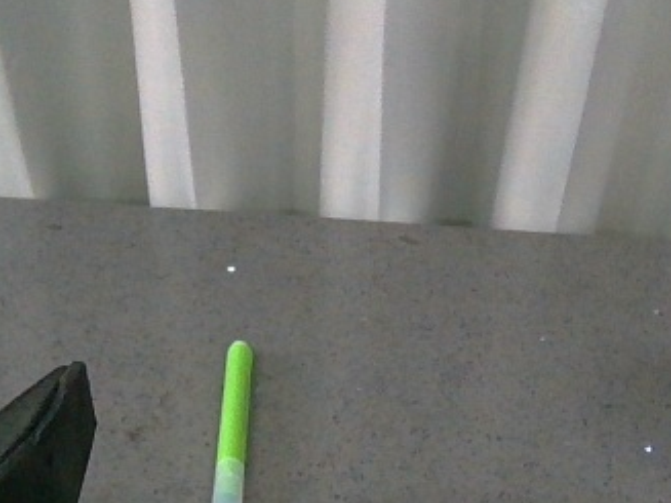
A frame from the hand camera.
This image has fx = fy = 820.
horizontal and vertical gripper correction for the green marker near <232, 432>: 6.9 cm to the left / 25.9 cm down.
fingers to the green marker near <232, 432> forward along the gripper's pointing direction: 26.3 cm.
